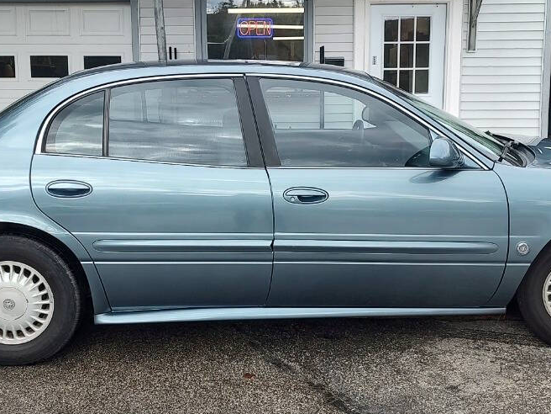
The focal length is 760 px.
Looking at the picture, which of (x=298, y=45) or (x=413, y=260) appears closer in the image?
(x=413, y=260)

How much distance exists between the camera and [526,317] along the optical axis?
13.4 ft

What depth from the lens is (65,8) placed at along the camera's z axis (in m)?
9.62

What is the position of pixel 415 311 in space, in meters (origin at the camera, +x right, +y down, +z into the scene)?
(0.73, 0.55, 3.99)

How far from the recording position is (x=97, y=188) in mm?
3721

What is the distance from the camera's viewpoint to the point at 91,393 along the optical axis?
11.7 feet

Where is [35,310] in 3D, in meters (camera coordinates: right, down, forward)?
(-1.21, 0.52, 3.79)

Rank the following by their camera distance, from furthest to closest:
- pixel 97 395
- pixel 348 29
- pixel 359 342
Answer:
1. pixel 348 29
2. pixel 359 342
3. pixel 97 395

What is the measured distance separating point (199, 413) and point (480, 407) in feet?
4.14

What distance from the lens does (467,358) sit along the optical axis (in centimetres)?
400

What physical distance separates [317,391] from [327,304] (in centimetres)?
50

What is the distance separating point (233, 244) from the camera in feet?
12.3

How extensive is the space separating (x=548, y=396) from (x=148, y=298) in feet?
6.50

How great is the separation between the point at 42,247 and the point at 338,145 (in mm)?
1583

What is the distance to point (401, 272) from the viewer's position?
12.6 ft

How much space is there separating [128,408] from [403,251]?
1530 mm

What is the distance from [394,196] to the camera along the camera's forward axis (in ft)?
12.5

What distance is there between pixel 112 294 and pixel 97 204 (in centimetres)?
47

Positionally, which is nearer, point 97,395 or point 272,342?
point 97,395

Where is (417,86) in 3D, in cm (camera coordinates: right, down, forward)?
(182, -155, 974)

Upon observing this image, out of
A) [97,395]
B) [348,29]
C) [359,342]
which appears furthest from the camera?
[348,29]

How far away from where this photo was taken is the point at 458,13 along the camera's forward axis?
955 centimetres
